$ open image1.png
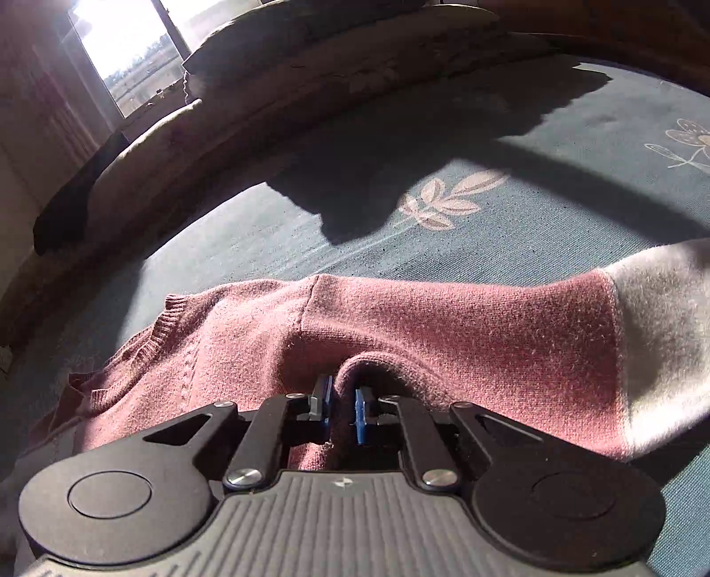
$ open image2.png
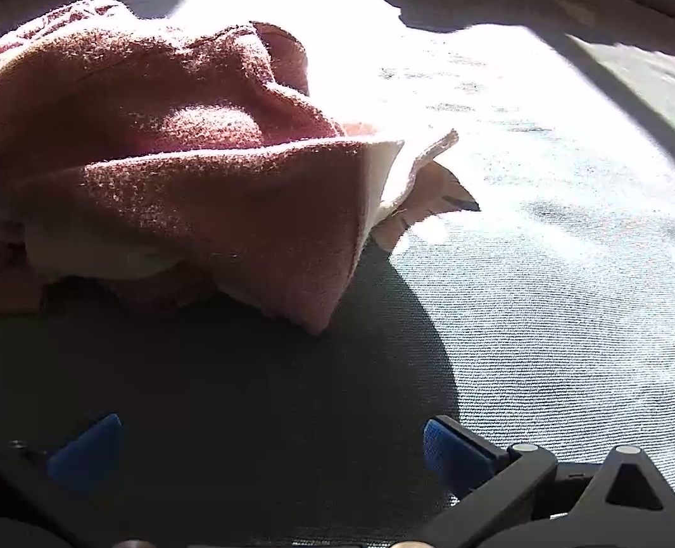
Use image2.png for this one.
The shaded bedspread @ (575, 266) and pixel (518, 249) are 3.5 centimetres apart.
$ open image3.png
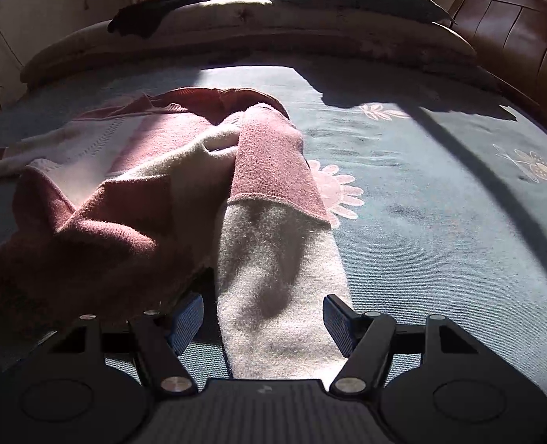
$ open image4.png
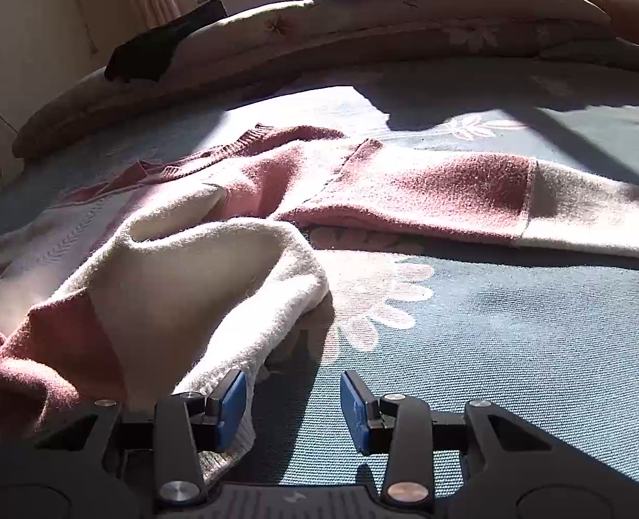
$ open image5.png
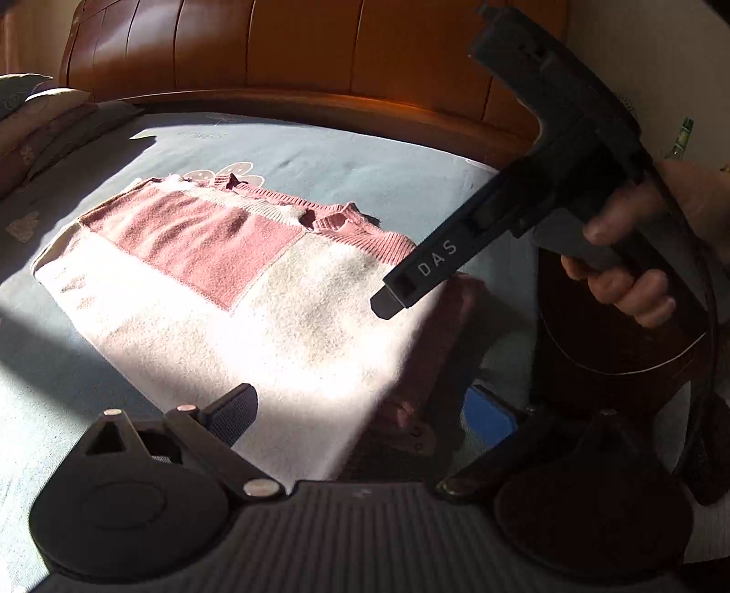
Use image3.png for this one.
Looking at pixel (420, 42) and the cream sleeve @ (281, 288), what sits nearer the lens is the cream sleeve @ (281, 288).
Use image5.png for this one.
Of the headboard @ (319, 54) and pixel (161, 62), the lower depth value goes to the headboard @ (319, 54).
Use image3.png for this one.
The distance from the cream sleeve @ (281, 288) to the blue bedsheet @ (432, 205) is 22.4 centimetres.
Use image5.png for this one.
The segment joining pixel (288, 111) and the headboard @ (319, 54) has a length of 14.5 centimetres.
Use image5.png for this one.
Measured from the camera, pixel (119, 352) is 20.8 centimetres away.
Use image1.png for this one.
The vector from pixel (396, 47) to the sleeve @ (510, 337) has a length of 80.1 centimetres.
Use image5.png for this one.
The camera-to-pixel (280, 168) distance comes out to 46.4 centimetres.
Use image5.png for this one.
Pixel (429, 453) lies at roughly 20.3 centimetres from the camera.
